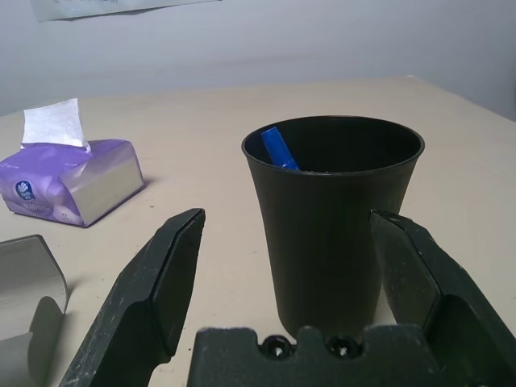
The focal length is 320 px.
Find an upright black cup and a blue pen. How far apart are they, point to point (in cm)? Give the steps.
Upright black cup: pixel (330, 234), depth ≈ 13.4 cm
Blue pen: pixel (278, 149), depth ≈ 16.8 cm
Gap across the image ≈ 4.5 cm
Depth gap = 16.8 − 13.4 = 3.4 cm
Total distance = √(gap across the image² + depth gap²) = √(4.5² + 3.4²) = 5.6 cm
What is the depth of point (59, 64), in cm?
146.8
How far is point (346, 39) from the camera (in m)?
1.26
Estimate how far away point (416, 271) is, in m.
0.09
